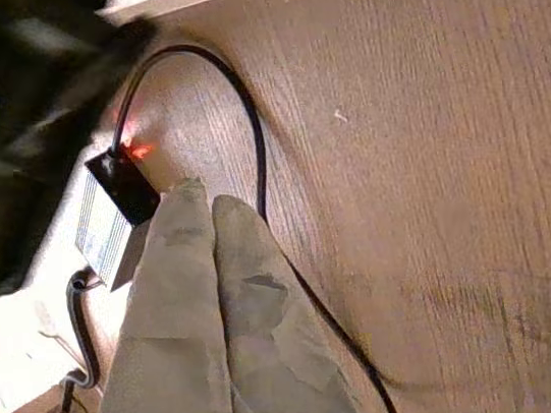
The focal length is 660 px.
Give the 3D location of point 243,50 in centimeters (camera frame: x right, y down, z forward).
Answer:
(-2.8, -12.7, 54.8)

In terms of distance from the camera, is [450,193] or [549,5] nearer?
[549,5]

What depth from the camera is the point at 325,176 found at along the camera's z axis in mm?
550

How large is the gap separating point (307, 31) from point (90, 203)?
417 millimetres

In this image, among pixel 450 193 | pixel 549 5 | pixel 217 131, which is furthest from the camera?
pixel 217 131

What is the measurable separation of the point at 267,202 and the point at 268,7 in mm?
188

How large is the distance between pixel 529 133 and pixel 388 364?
27.7cm

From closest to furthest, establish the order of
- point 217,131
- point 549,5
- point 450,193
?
point 549,5, point 450,193, point 217,131

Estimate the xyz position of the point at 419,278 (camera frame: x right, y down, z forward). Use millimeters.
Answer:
(106, 56, 531)

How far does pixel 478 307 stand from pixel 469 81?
17.0cm

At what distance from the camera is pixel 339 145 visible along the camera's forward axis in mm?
522

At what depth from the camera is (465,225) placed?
474 mm

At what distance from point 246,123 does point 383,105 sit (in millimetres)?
152

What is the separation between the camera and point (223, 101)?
60.1cm

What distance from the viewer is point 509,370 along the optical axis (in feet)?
1.67

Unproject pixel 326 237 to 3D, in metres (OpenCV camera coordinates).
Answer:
(0.041, 0.028, 0.589)

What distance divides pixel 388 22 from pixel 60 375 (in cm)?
139.0

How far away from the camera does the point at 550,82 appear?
38.5 centimetres

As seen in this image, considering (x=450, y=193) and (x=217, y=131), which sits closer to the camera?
(x=450, y=193)

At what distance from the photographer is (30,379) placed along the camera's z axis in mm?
1896

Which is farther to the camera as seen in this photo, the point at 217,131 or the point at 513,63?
the point at 217,131

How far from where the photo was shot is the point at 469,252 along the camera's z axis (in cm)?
48.2

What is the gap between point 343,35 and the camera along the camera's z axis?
0.47 meters
